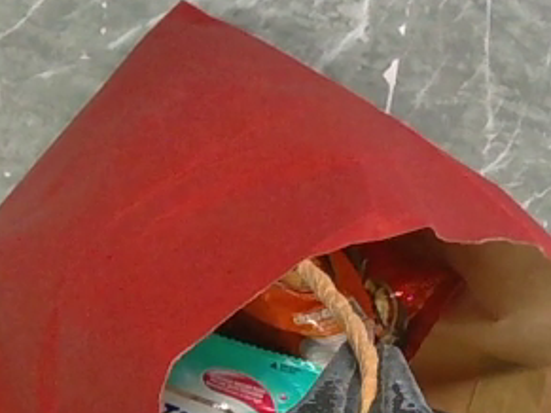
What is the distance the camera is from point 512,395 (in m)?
0.36

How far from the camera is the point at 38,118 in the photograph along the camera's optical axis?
1.526 feet

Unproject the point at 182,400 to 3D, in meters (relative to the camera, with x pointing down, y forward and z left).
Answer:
(0.073, 0.283, 0.034)

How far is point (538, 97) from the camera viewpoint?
600mm

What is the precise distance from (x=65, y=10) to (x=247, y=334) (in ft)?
0.88

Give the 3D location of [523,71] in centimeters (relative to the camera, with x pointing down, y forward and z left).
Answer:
(-11.2, 59.7, -20.4)

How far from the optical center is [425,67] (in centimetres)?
56.4

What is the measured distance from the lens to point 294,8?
0.53 m

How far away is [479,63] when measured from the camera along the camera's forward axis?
58.2cm

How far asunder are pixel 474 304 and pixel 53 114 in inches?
10.67

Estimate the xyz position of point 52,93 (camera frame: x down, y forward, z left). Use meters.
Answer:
(-0.065, 0.470, 0.128)

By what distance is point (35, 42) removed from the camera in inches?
18.47

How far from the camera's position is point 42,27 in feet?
1.55

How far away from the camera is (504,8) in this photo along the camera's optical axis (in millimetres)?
596
